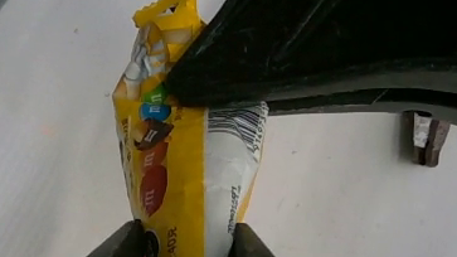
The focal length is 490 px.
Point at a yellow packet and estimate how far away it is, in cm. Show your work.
Pixel: (179, 154)
Opposite edges: (126, 186), (258, 164)
Apparent span = √((258 - 126)² + (186 - 164)²) = 134 px
True span ≈ 4.1 cm
Depth = focal length · true span / apparent span = 490 · 4.1 / 134 = 15.0 cm
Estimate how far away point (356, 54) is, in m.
0.14
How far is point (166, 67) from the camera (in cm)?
14.8
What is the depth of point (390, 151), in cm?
39.9
